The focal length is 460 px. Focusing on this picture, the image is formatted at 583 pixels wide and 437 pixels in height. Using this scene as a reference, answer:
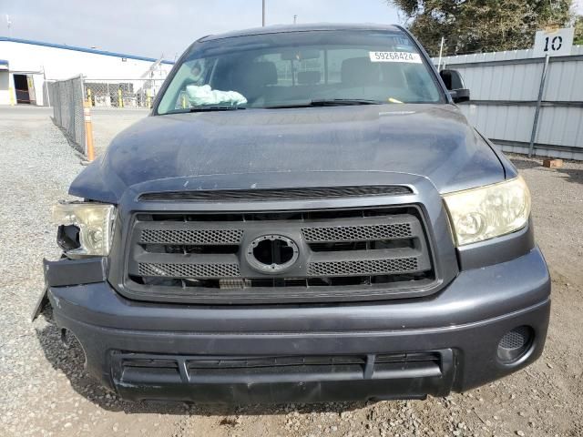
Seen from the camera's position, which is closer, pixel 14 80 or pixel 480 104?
pixel 480 104

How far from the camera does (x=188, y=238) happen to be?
167cm

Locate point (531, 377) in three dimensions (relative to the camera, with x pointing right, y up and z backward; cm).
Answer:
(132, -87, -252)

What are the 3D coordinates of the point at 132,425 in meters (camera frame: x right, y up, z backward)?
(-0.76, -1.00, -2.21)

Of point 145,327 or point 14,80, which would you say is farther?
point 14,80

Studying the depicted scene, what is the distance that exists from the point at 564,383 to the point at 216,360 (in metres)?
1.95

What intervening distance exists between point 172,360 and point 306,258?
62cm

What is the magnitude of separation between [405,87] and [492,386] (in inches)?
71.4

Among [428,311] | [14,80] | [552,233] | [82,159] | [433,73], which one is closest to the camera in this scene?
[428,311]

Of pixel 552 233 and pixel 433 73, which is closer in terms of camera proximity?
pixel 433 73

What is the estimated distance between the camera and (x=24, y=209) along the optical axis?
5969 mm

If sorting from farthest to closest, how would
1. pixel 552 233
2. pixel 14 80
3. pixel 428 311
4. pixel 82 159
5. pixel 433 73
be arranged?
pixel 14 80
pixel 82 159
pixel 552 233
pixel 433 73
pixel 428 311

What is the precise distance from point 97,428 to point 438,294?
67.6 inches

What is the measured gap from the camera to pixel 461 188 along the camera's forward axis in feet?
5.61

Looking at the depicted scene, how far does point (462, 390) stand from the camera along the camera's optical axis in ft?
5.68

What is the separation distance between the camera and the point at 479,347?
5.43 ft

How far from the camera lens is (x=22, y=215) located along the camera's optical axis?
570cm

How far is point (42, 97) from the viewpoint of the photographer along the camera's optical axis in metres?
40.3

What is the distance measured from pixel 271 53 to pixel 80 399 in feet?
7.91

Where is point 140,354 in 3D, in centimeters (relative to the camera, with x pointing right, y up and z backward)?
(-56, -50, -170)

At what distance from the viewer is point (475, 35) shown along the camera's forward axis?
63.1 ft

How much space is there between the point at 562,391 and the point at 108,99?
1434 inches

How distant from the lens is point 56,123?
19.3 meters
